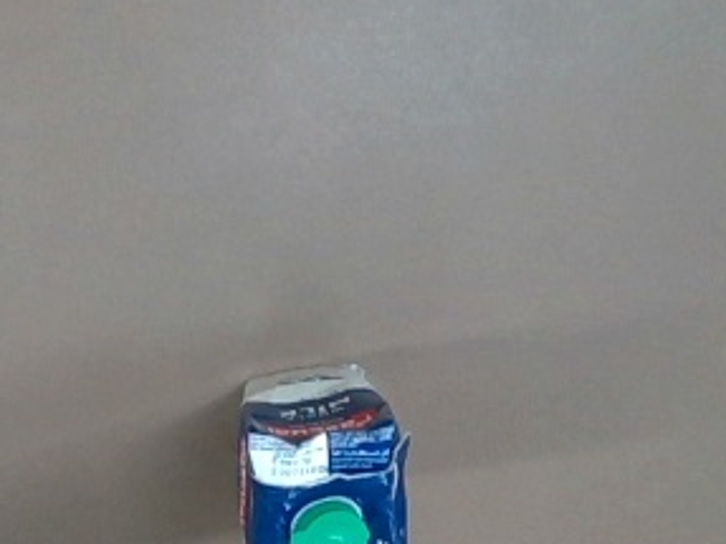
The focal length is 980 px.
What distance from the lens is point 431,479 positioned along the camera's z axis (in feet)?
2.06

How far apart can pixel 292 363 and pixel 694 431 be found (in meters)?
0.25

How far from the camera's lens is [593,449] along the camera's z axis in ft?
2.08

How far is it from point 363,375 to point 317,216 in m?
0.10

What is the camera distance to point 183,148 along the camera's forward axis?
59.5 centimetres

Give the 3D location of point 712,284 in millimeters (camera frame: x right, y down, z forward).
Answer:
(209, 8, 629)

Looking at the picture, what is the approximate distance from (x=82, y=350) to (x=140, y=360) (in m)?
0.04

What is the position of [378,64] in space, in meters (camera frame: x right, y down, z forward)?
(0.007, -0.124, 0.599)

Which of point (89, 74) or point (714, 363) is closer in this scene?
point (89, 74)

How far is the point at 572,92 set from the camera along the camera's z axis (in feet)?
2.00

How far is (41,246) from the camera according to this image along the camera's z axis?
0.59m

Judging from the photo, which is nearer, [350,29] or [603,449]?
[350,29]

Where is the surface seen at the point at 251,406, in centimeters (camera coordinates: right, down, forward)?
(-6.0, 7.2, 51.9)

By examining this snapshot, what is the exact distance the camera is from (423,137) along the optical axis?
1.988 ft

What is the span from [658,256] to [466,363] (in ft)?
0.43

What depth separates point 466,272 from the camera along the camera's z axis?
616 millimetres

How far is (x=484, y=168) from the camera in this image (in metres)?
0.61

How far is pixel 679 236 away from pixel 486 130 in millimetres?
133

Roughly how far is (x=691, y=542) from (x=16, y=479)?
432 mm

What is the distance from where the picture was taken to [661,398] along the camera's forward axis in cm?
63.4
